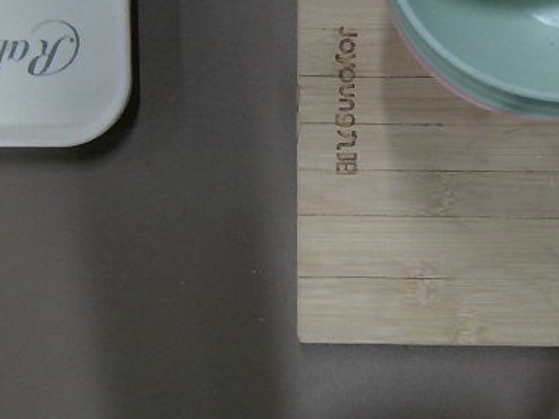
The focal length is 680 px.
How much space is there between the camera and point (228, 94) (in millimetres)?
343

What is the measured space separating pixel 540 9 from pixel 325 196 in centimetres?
13.2

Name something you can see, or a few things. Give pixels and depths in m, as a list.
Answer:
- wooden board (465,255): 0.327 m

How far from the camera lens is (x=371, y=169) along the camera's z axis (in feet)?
1.074

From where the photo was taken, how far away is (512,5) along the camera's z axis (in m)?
0.258

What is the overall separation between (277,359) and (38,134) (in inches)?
6.52

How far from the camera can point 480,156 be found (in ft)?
1.052

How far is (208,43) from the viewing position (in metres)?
0.342

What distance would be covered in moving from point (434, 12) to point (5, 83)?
0.225 m

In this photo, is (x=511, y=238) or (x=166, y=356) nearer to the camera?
(x=511, y=238)

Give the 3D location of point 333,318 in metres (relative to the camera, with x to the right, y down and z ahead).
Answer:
(0.027, 0.054, 0.339)

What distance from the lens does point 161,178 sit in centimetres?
35.2

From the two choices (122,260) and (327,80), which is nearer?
(327,80)

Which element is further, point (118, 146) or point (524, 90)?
point (118, 146)

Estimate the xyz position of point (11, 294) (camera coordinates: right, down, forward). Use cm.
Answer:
(-13.7, 4.4, 36.8)

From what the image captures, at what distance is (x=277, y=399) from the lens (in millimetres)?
356

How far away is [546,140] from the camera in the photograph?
31.6 centimetres

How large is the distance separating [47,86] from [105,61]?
1.27 inches
